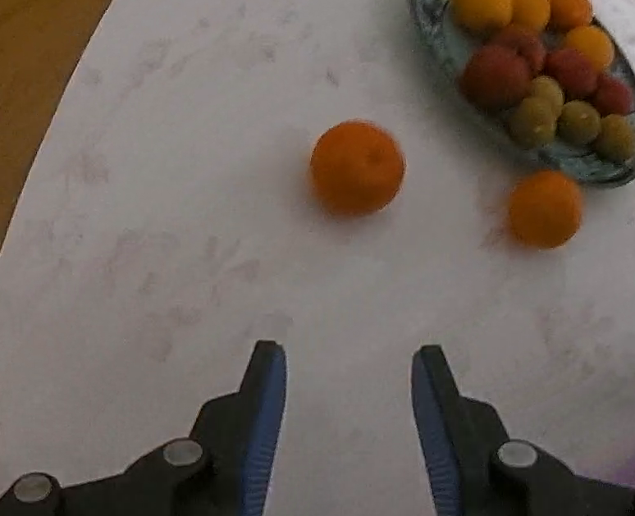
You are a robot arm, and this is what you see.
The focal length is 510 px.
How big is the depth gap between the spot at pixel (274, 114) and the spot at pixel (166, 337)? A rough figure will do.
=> 39 millimetres
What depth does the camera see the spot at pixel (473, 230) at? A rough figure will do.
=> 215 millimetres
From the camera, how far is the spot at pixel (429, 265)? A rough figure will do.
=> 204 millimetres
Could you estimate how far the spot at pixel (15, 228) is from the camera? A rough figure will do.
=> 160 millimetres
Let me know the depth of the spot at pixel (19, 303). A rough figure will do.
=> 153 millimetres
